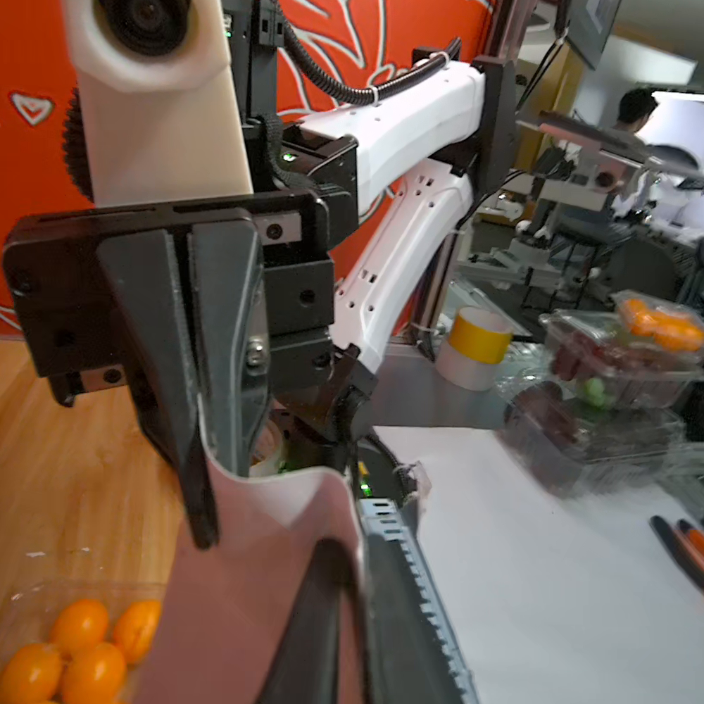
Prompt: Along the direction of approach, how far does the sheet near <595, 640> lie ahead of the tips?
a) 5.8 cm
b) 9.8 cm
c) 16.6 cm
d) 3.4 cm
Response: c)

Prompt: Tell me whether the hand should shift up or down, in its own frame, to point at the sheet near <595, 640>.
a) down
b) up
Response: a)

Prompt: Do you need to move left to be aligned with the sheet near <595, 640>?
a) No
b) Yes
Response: a)

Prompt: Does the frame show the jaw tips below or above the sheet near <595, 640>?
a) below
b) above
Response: b)

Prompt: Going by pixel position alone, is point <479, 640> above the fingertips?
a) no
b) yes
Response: a)

